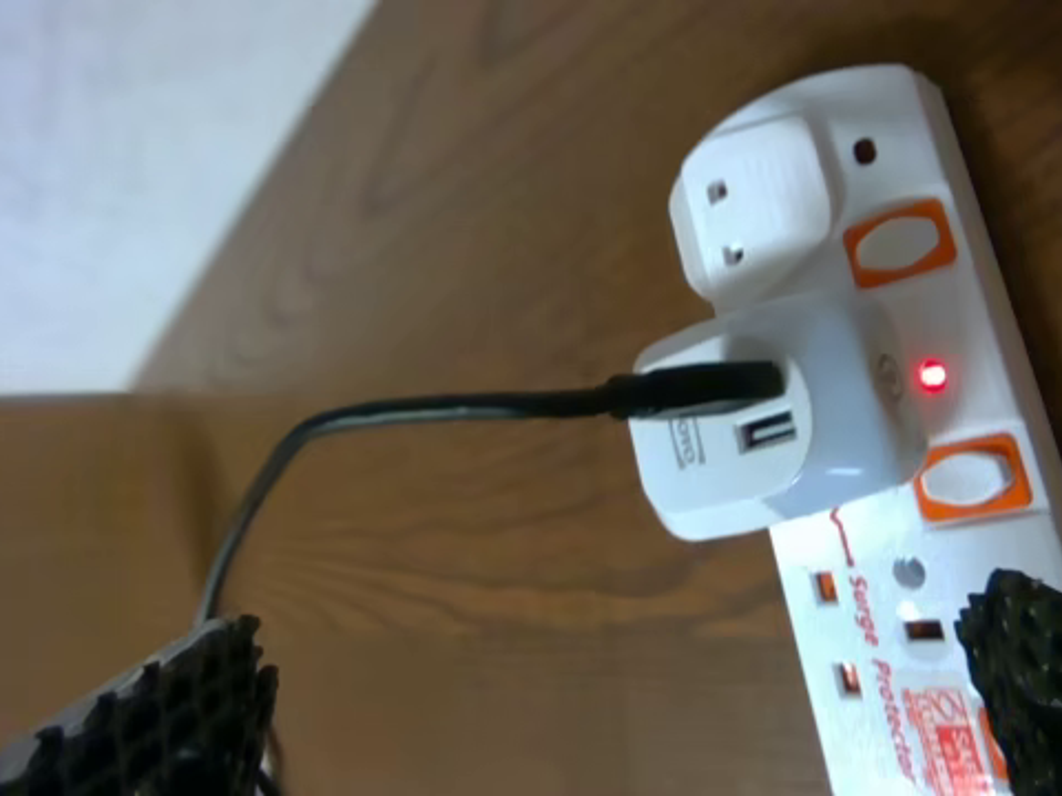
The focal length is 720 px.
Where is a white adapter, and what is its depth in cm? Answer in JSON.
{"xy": [751, 467], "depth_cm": 15.1}
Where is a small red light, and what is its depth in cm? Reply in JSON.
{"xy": [932, 368], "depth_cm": 15.5}
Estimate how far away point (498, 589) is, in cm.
33.0
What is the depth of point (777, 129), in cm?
17.4
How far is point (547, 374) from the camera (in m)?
0.296
